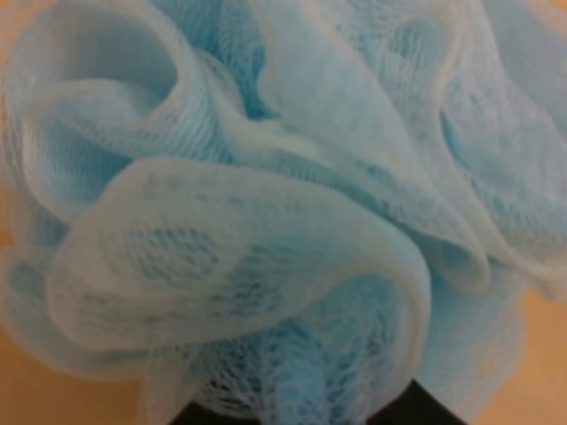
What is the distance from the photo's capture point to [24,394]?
19.2cm

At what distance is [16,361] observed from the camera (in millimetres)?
195
